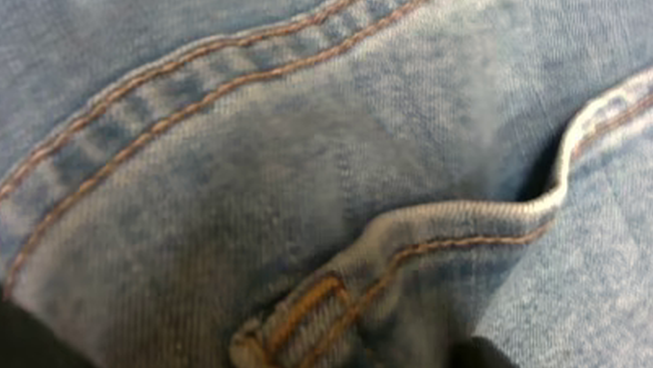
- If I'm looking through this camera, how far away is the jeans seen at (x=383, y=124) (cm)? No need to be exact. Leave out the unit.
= 9
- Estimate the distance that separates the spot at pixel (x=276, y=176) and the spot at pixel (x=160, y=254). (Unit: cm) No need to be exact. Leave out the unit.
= 2
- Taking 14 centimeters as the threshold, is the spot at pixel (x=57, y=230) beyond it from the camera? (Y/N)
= N
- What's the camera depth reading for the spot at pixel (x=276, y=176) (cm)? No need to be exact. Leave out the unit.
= 9
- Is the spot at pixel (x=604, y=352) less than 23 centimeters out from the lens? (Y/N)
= Y
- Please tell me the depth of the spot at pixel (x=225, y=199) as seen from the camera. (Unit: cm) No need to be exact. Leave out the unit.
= 8
